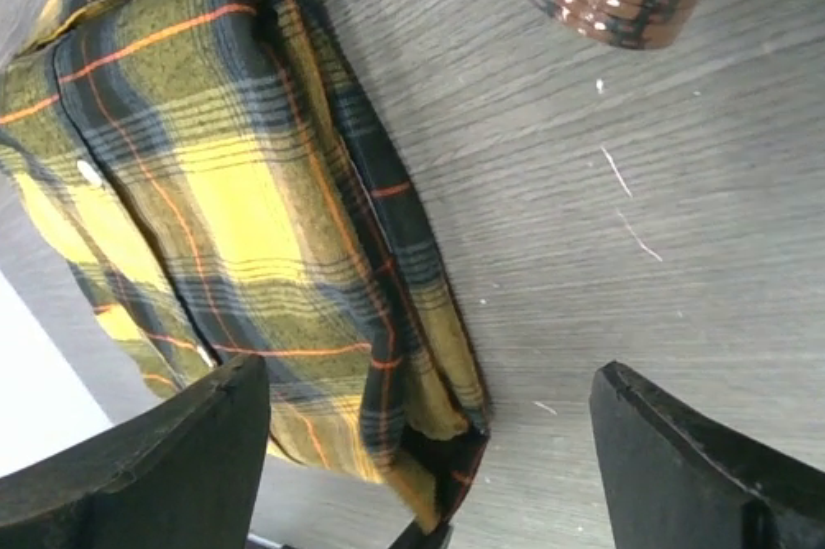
### Test item: indicate whether the plaid cloth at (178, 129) is located left or right of the gripper.
left

### How far should I advance the hand so its fingertips are level with the plaid cloth?
11.8 centimetres

